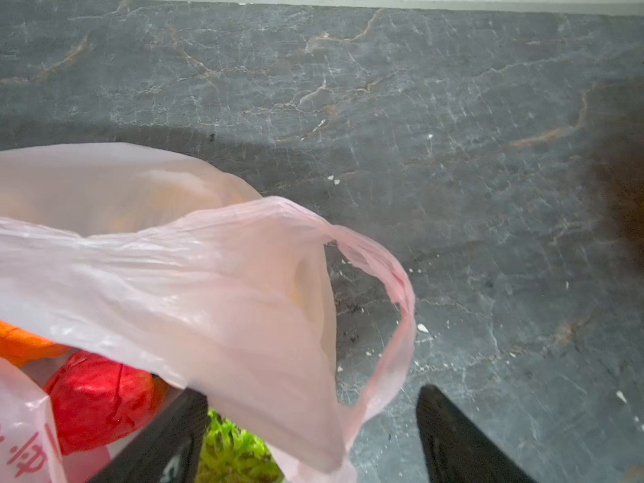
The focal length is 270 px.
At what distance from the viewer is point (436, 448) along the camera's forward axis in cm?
8.7

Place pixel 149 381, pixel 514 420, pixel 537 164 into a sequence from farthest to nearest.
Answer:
pixel 537 164 → pixel 514 420 → pixel 149 381

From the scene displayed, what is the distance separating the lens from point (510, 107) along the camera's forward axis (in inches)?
11.50

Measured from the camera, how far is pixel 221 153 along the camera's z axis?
0.890 ft

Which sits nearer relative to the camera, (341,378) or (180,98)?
(341,378)

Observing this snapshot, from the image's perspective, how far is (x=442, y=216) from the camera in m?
0.261

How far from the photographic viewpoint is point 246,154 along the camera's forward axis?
272mm

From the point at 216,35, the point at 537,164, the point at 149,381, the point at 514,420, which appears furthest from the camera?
the point at 216,35

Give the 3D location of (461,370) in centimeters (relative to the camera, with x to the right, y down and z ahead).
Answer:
(11.5, 10.0, 22.8)

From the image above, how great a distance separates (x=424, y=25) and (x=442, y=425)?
0.379 metres

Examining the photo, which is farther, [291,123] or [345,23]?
[345,23]

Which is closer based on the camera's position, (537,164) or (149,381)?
(149,381)

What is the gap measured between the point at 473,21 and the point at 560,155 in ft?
0.573

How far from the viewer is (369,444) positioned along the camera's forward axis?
212mm

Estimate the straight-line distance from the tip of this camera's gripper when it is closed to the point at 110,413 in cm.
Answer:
15.0

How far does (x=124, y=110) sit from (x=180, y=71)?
0.235 ft

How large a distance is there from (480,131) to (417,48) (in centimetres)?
11.5

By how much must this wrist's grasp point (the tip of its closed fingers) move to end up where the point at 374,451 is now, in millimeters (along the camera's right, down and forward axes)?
(45, 102, 117)

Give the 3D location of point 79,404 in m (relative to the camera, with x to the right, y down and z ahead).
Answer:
(-0.147, 0.093, 0.159)

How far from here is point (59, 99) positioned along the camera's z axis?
284 millimetres

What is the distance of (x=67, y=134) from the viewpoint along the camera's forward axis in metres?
0.273

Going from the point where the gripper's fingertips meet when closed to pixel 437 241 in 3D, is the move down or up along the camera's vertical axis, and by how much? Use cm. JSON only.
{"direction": "up", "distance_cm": 5.0}

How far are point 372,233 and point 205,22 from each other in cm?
30.2

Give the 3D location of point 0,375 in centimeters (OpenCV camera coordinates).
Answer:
(-18.6, 7.2, 14.9)

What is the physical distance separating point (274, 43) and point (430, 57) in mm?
176

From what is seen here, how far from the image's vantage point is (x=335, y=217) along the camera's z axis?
0.257 metres

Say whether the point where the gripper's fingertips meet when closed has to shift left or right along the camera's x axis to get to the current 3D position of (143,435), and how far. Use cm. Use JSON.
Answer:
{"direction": "left", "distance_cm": 3.9}
